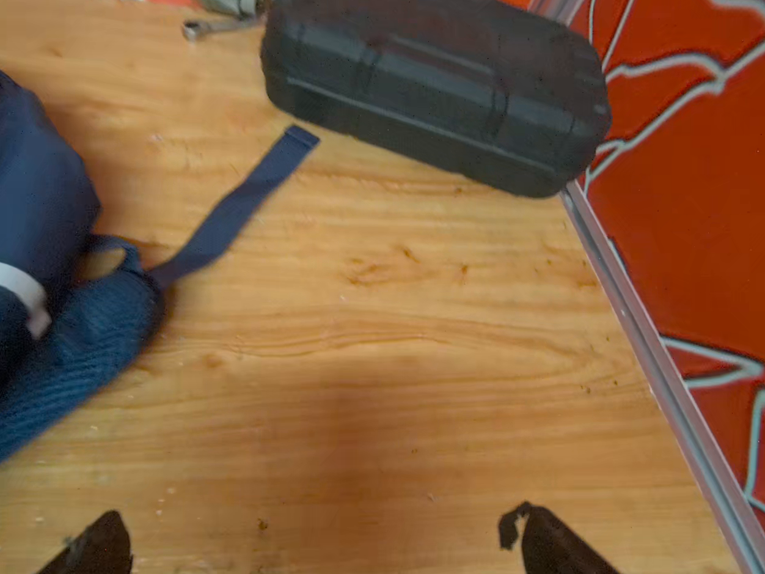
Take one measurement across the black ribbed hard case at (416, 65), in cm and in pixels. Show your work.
Physical size ≈ 24.0 cm
Edges: (266, 13), (607, 132)
Apparent size = √((607 - 266)² + (132 - 13)²) = 361 px
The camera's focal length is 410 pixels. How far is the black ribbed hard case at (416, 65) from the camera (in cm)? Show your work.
Distance = focal length · physical size / apparent size = 410 · 24.0 / 361 = 27.3 cm
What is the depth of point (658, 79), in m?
0.32
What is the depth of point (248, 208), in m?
0.27
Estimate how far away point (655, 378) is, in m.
0.26
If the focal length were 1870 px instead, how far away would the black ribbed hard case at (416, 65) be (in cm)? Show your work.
Distance = focal length · physical size / apparent size = 1870 · 24.0 / 361 = 124.3 cm
